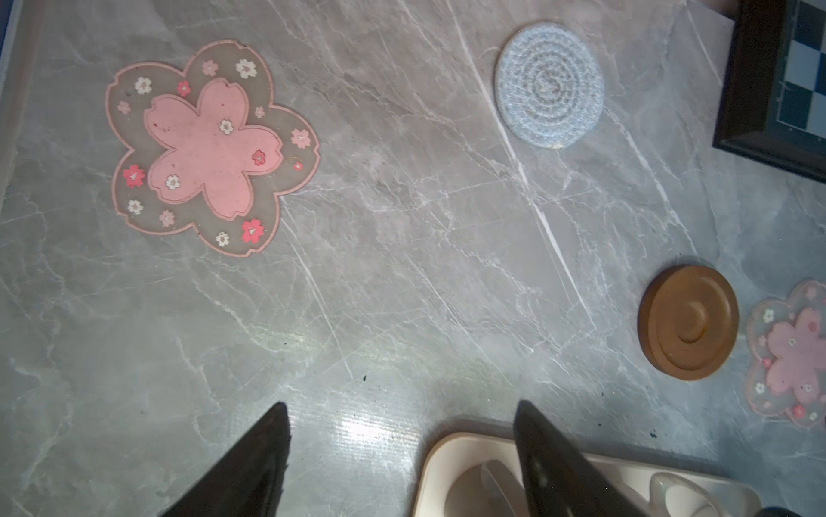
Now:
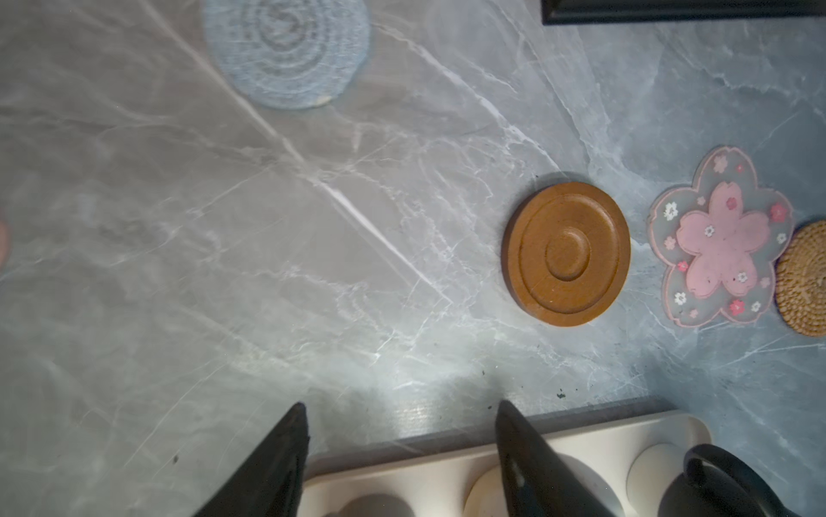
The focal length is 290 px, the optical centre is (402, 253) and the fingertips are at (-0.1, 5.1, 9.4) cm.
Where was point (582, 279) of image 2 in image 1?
[696, 345]
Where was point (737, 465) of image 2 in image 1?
out of view
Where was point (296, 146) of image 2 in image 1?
[525, 171]
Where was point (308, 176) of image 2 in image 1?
[527, 196]
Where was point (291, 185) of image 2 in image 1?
[513, 198]
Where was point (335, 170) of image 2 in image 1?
[546, 198]
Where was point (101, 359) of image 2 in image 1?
[343, 278]
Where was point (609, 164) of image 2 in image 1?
[732, 264]
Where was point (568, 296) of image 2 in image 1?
[682, 354]
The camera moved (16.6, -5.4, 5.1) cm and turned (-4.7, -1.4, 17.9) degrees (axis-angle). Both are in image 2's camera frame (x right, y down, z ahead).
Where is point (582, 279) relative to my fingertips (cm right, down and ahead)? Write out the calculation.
In image 1: (696, 345)
Lens distortion: small
Without the rotation = (696, 345) rotated by (4.7, 1.4, -17.9) degrees = (719, 225)
Parallax in x = 719 - 582 = 137 px
Pixels from centre = 719 - 402 = 317 px
Depth = (focal length × move right - pixels from centre × move ahead) / parallax = (290 × 16.6 - 317 × 5.1) / 137 = (4814 - 1616.7) / 137 = 3197.3 / 137 = 23.3 cm
Right of the camera = (x - centre x) × depth / focal length = (582 - 402) × 23.3 / 290 = 14.5 cm
Down from the camera = (y - centre y) × depth / focal length = (279 - 253) × 23.3 / 290 = 2.1 cm
From the fingertips = (right, down, depth) - fingertips = (14.5, 2.1, 23.3) - (-0.1, 5.1, 9.4) = (14.6, -3.0, 13.9) cm
Between the fingers? no
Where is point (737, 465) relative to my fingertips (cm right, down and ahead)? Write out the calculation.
In image 1: out of view, so can't triangulate
Depth by eye ≈ 19.1 cm
Right of the camera ≈ 22.1 cm
Down from the camera ≈ 13.0 cm
From the fingertips = (right, down, depth) - fingertips = (22.1, 13.0, 19.1) - (-0.1, 5.1, 9.4) = (22.2, 7.9, 9.7) cm
Between the fingers? no
